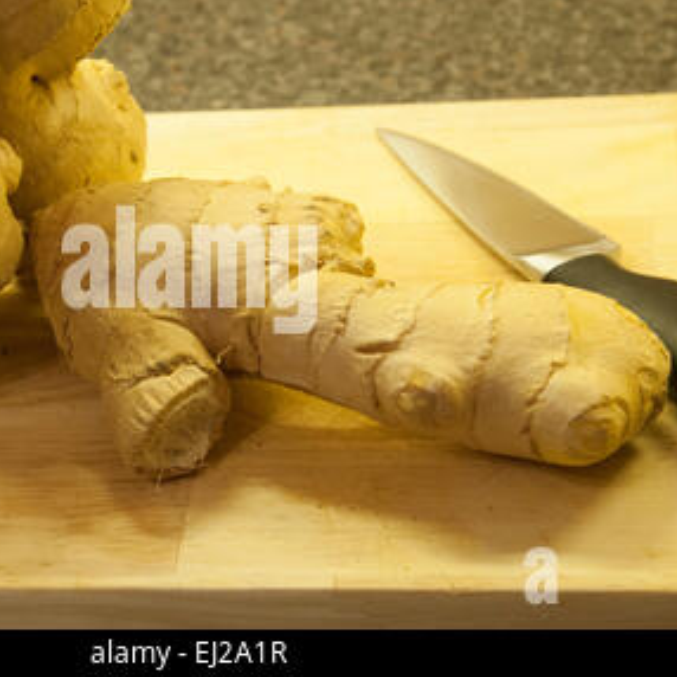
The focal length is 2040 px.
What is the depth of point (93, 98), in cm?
47.1
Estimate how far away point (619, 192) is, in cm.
50.5
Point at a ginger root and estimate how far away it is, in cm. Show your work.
Pixel: (353, 342)
Opposite edges: (41, 294), (666, 384)
Size in pixels = sqrt((666 - 41)^2 + (384 - 294)^2) = 631 px
Real size ≈ 13.0 cm
Depth = focal length * real size / size in pixels = 2040 * 13.0 / 631 = 42.0 cm
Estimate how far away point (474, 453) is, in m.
0.43
